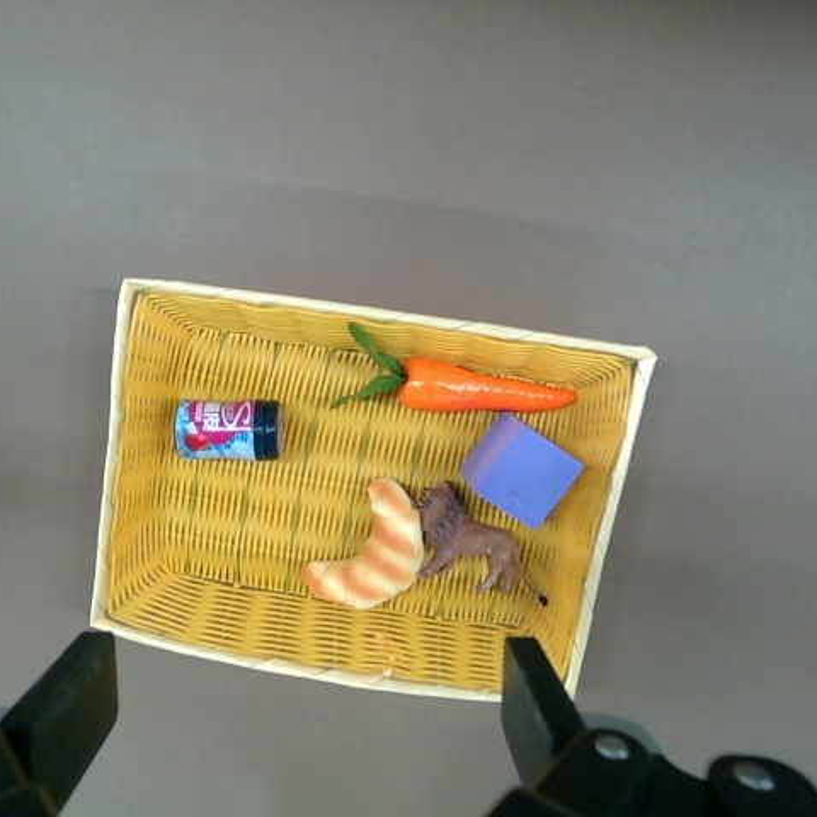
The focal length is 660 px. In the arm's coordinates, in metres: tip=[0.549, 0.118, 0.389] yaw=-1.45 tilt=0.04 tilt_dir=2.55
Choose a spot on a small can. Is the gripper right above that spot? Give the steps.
Small can: pixel (213, 429)
Where the gripper would land: (354, 415)
Error right in the picture ≈ -0.106 m
Error up in the picture ≈ -0.003 m
Picture right, in the arm's axes = (cos(yaw), sin(yaw)) = (cos(-1.45), sin(-1.45)) = (0.121, -0.993)
Picture up, in the arm's axes = (-sin(yaw), cos(yaw)) = (0.993, 0.121)
Move = error right × picture right + error up × picture up = -0.106 × (0.121, -0.993) + (-0.003) × (0.993, 0.121) = (-0.016, 0.105) m
New position = tip + move = (0.549, 0.118) + (-0.016, 0.105) = (0.533, 0.223) m
Length of the move = √((-0.016)² + 0.105²) = 0.106 m
Lined up (within 0.02 m)? 0.106 ≥ 0.02, so no
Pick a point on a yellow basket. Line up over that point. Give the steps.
Yellow basket: pixel (206, 543)
Where the gripper would land: (354, 415)
Error right in the picture ≈ -0.128 m
Error up in the picture ≈ -0.110 m
Picture right, in the arm's axes = (cos(yaw), sin(yaw)) = (cos(-1.45), sin(-1.45)) = (0.121, -0.993)
Picture up, in the arm's axes = (-sin(yaw), cos(yaw)) = (0.993, 0.121)
Move = error right × picture right + error up × picture up = -0.128 × (0.121, -0.993) + (-0.110) × (0.993, 0.121) = (-0.125, 0.114) m
New position = tip + move = (0.549, 0.118) + (-0.125, 0.114) = (0.424, 0.232) m
Length of the move = √((-0.125)² + 0.114²) = 0.169 m
Lined up to begin with (within 0.02 m)? 0.169 ≥ 0.02, so no
